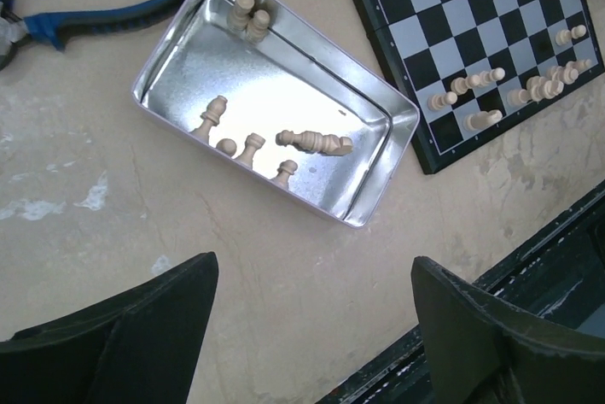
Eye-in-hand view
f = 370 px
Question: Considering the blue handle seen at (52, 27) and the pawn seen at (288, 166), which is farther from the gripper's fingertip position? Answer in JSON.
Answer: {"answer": "blue handle"}

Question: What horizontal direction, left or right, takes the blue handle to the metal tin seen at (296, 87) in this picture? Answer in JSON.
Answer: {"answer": "right"}

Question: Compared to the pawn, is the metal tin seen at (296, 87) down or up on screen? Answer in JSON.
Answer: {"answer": "up"}

